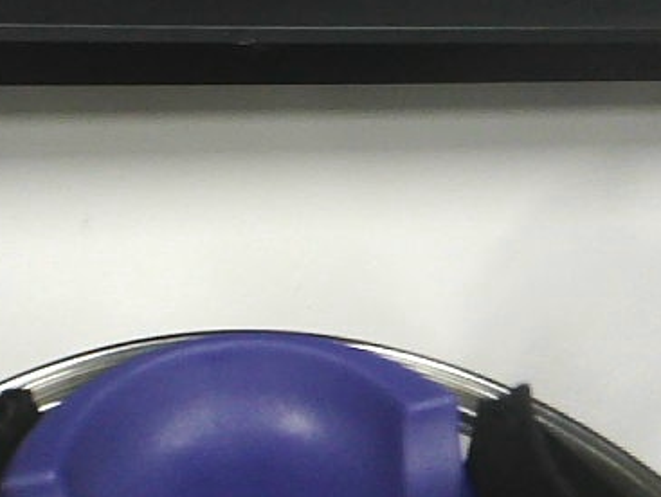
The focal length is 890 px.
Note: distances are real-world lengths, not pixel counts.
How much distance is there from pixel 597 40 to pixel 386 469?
297 mm

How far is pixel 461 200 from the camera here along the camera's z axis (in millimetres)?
448

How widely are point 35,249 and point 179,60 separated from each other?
0.13 meters

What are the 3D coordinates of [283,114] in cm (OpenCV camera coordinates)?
(-2.2, -6.2, 40.9)

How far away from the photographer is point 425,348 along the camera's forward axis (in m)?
0.47

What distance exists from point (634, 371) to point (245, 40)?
30.6 centimetres

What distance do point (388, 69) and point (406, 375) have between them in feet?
0.81

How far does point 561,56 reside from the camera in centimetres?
36.6

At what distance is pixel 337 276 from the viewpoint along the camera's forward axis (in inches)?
17.39

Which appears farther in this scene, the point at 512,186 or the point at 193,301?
the point at 512,186

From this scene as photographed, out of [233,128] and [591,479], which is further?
[233,128]

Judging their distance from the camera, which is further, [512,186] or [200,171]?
[512,186]

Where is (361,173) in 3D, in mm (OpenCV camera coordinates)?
(15, -36, 429)

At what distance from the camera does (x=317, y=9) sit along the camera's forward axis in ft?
1.14

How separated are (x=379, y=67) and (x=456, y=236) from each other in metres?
0.13

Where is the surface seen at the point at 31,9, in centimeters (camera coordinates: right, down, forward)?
(-10.8, -8.7, 31.3)

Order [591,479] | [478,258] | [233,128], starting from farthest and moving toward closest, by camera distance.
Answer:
1. [478,258]
2. [233,128]
3. [591,479]

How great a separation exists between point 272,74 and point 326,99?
0.266 ft

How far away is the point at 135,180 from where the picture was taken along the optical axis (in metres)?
0.40

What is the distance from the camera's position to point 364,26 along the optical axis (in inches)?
13.83

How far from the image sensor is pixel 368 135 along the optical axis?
0.42 metres

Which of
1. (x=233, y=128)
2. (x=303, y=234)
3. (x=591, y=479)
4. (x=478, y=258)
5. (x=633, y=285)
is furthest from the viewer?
(x=633, y=285)

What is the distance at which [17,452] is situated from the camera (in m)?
0.10
